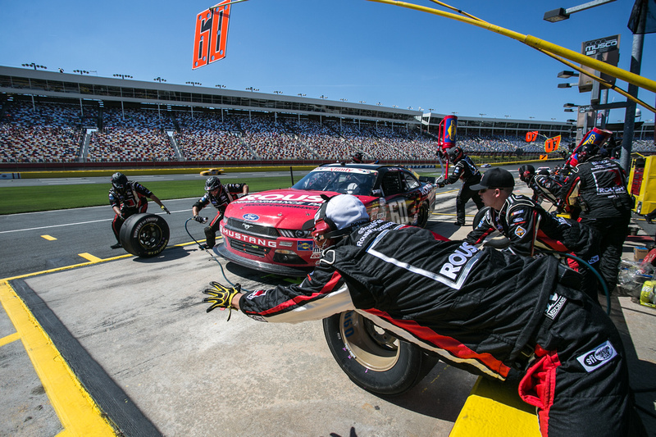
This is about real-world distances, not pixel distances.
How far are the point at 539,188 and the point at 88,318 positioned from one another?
7085 mm

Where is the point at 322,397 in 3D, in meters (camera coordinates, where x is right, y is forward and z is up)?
(-0.04, 2.16, -1.18)

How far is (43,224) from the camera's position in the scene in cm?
800

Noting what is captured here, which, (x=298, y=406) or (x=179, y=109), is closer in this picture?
(x=298, y=406)

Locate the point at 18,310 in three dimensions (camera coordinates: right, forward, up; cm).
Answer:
(-321, 339, -95)

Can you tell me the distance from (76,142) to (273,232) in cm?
3826

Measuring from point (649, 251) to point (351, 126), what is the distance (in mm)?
59035

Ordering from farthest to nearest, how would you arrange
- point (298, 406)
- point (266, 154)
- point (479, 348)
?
point (266, 154), point (298, 406), point (479, 348)

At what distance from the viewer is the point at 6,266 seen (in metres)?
4.89

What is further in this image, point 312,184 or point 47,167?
point 47,167

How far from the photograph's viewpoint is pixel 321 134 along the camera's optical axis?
53406 millimetres

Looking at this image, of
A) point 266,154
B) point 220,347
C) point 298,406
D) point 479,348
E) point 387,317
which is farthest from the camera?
point 266,154

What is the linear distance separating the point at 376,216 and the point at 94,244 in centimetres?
529

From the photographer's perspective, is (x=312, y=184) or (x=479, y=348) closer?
(x=479, y=348)

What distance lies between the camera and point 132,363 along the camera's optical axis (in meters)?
2.54

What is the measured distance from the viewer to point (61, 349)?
2.70 m

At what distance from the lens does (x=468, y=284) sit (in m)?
1.43

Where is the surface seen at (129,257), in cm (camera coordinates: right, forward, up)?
(-325, 535, -64)

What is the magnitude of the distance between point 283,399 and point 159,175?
29.6 metres

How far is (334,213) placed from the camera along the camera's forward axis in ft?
6.41

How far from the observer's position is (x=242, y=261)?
3881 mm

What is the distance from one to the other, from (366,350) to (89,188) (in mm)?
19409

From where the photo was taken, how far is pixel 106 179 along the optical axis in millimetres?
24281
